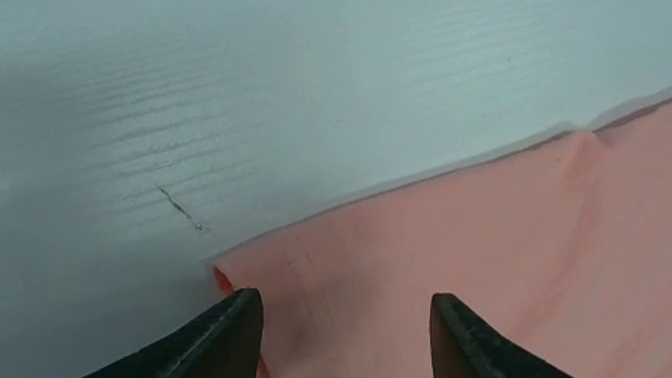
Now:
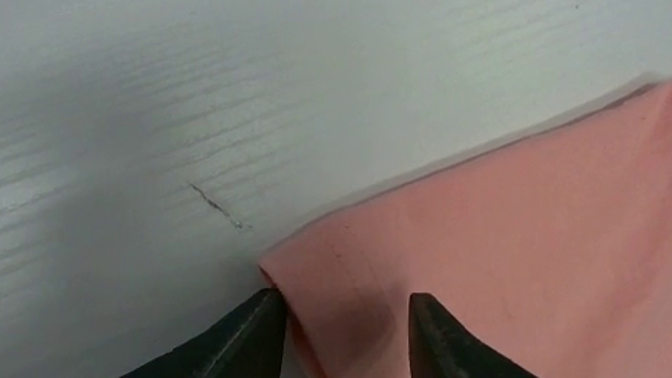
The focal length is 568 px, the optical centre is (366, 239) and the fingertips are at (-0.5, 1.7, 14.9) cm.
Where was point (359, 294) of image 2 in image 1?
[305, 299]
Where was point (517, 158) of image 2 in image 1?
[450, 186]
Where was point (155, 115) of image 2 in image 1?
[131, 122]
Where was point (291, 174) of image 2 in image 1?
[251, 185]
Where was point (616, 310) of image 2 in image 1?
[529, 326]
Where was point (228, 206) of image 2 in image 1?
[190, 209]
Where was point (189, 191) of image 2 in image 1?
[156, 193]
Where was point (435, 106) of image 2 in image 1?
[382, 135]
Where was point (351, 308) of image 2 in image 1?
[297, 311]
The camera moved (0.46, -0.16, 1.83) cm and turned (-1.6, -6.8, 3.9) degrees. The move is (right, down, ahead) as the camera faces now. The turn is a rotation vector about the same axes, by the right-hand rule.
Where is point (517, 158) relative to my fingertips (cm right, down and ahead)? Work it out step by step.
Same point in image 1: (450, 186)
Lens distortion: small
Corrected for the turn = (450, 186) rotated by (1.6, 6.8, -3.9) degrees = (516, 160)
Shift in y = 160 - 158 = 2 px, too small to triangulate
Estimated depth ≈ 17.2 cm
Right of the camera = (x - centre x) · depth / focal length = (517 - 366) · 17.2 / 568 = 4.6 cm
Down from the camera = (y - centre y) · depth / focal length = (158 - 239) · 17.2 / 568 = -2.5 cm
From the fingertips = (right, down, depth) - fingertips = (4.6, -2.5, 17.2) - (-0.5, 1.7, 14.9) = (5.1, -4.2, 2.3) cm
Would the fingertips close on that exact spot? no
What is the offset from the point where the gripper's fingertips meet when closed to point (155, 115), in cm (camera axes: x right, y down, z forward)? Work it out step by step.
Same point in image 1: (131, 122)
Lens distortion: small
Corrected for the turn = (131, 122) rotated by (1.6, 6.8, -3.9) degrees = (198, 124)
Shift in x = 198 - 155 = 43 px
Pixels from centre = 198 - 366 = -168 px
Depth = (focal length · move right - pixels from centre · move ahead) / shift = (568 · 0.46 - (-168) · 1.83) / 43 = (261.28 - (-307.44)) / 43 = 568.72 / 43 = 13.2 cm
Right of the camera = (x - centre x) · depth / focal length = (155 - 366) · 13.2 / 568 = -4.9 cm
Down from the camera = (y - centre y) · depth / focal length = (115 - 239) · 13.2 / 568 = -2.9 cm
From the fingertips = (right, down, depth) - fingertips = (-4.9, -2.9, 13.2) - (-0.5, 1.7, 14.9) = (-4.4, -4.6, -1.7) cm
Would the fingertips close on that exact spot? no
